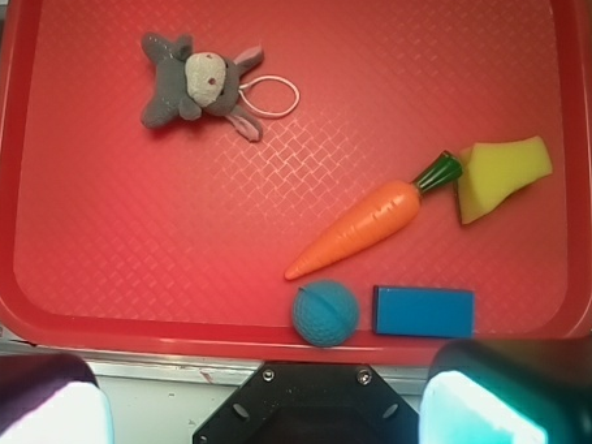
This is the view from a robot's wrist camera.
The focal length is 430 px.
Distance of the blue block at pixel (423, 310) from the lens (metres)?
That's 0.278 m.

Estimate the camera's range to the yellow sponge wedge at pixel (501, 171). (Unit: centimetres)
The depth is 27.2 cm.

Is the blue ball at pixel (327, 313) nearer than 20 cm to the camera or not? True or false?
false

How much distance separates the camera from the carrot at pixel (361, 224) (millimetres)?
About 280 mm from the camera.

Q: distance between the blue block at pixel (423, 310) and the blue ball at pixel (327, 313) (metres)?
Close to 0.068 m.

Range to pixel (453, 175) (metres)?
Roughly 0.285 m.

